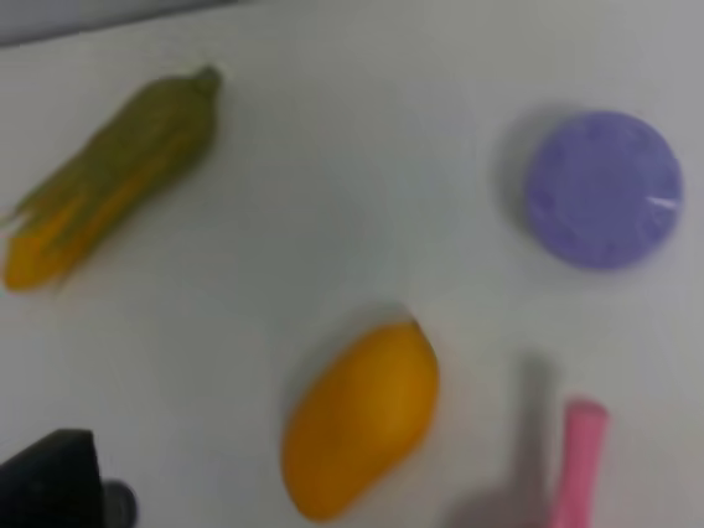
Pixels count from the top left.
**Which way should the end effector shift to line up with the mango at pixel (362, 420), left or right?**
left

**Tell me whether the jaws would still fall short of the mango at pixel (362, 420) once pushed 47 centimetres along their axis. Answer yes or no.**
no

